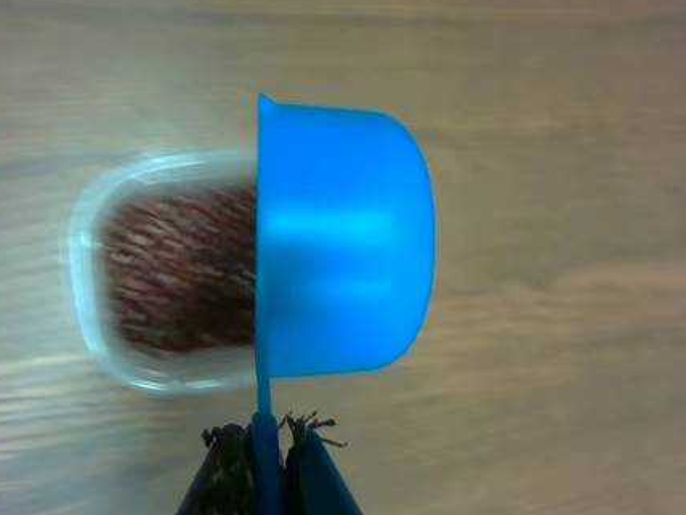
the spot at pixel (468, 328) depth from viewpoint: 39 centimetres
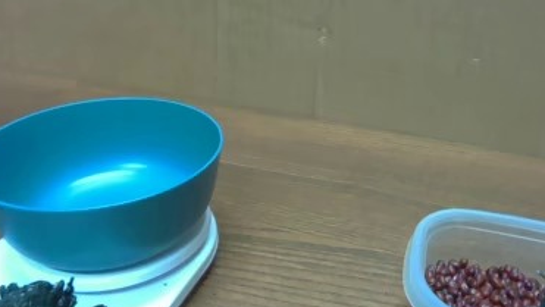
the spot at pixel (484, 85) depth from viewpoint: 56 centimetres
